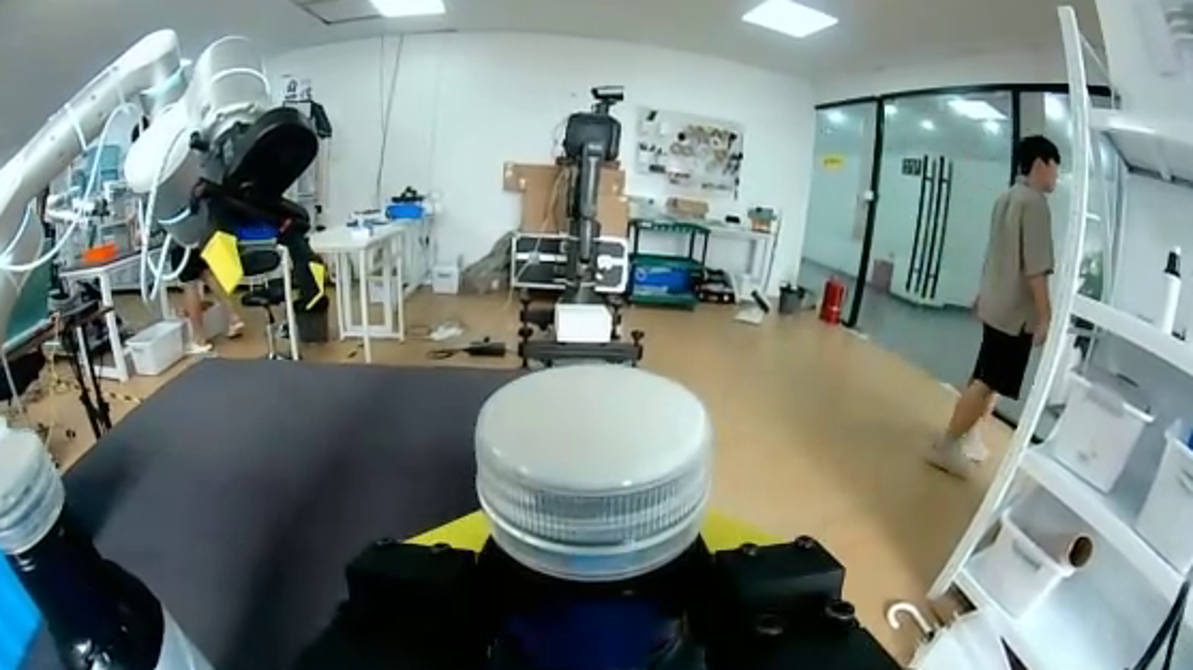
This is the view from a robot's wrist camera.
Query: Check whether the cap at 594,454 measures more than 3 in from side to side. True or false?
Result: False.
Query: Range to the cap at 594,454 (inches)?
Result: 2.9
